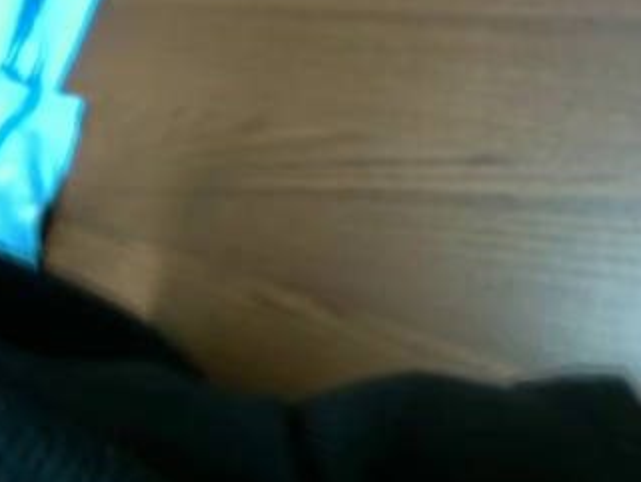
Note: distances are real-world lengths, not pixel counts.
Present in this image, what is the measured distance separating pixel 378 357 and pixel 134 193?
26.1 cm

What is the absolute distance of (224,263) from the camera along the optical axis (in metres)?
0.493

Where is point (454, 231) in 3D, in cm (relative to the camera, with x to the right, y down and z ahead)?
(8.6, -0.6, 41.3)

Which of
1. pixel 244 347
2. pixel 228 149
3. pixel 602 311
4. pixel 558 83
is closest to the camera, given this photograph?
pixel 602 311

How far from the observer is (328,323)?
44.2 centimetres

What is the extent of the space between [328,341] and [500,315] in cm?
11.7

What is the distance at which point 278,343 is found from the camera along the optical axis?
0.457 m

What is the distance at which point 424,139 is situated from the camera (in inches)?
17.16

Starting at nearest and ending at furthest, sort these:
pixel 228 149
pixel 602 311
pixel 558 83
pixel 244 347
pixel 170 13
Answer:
pixel 602 311 < pixel 558 83 < pixel 244 347 < pixel 228 149 < pixel 170 13

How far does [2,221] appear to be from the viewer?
1.936 ft

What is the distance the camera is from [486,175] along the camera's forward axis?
0.411 m

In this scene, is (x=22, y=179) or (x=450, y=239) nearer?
(x=450, y=239)

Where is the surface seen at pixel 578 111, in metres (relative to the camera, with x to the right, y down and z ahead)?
(0.156, -0.078, 0.392)

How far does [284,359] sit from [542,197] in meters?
0.203

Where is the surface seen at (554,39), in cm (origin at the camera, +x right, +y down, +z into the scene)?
(14.6, -12.6, 40.7)

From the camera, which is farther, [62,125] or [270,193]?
[62,125]

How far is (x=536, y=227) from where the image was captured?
0.389 meters

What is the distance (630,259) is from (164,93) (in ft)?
1.272

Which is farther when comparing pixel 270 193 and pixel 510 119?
pixel 270 193

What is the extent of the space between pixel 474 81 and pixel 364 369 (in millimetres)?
202

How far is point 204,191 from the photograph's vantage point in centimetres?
51.5

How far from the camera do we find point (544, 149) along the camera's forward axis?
15.62 inches

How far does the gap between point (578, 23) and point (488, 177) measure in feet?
0.356
